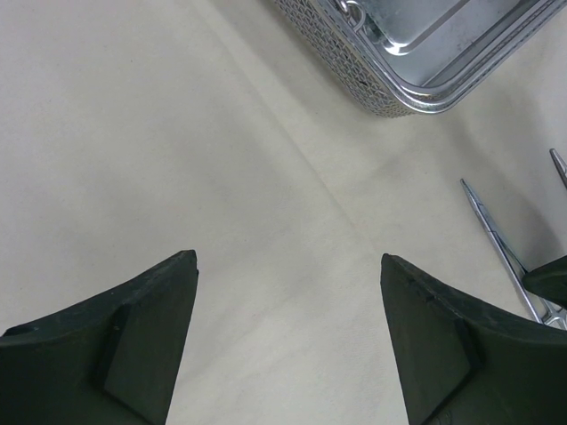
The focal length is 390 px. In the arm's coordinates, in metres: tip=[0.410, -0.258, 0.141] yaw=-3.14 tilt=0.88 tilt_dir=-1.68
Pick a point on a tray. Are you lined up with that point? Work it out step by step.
Tray: pixel (415, 71)
Where the gripper would land if lowered straight down: (269, 241)
Gap right in the image ≈ 0.102 m
Gap up in the image ≈ 0.120 m
Image right, in the arm's axes = (cos(yaw), sin(yaw)) = (cos(-3.14), sin(-3.14)) = (-1.000, -0.002)
Image up, in the arm's axes = (-sin(yaw), cos(yaw)) = (0.002, -1.000)
Move = gap right × image right + gap up × image up = 0.102 × (-1.000, -0.002) + 0.120 × (0.002, -1.000) = (-0.102, -0.120) m
Goal = tip + move = (0.410, -0.258) + (-0.102, -0.120) = (0.308, -0.378) m
Distance to move = √((-0.102)² + (-0.120)²) = 0.157 m
Lined up (within 0.02 m)? 0.157 ≥ 0.02, so no
